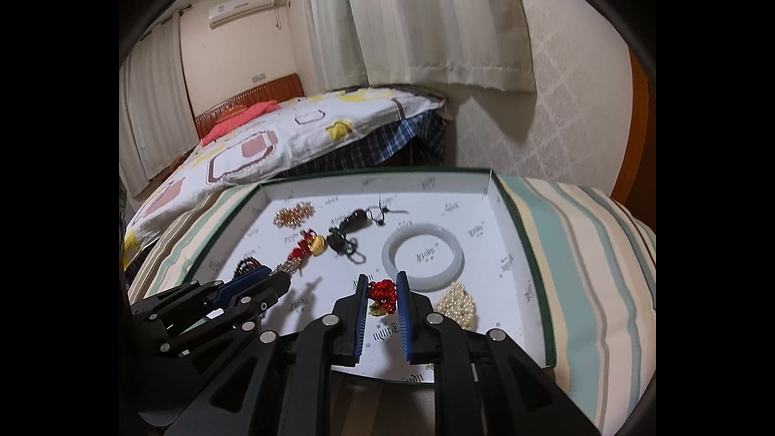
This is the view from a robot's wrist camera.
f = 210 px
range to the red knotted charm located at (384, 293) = 4.4 in.
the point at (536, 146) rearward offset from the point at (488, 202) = 10.8 in.
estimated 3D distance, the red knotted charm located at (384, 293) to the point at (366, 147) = 25.2 in.
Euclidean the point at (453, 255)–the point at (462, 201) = 3.1 in.
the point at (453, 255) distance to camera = 6.7 in.
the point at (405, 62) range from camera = 23.6 in.
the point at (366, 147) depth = 26.2 in.
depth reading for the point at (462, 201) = 8.7 in.
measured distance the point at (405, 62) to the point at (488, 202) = 28.7 in.
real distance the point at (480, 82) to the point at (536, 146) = 10.8 in.
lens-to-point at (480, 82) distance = 18.2 in.
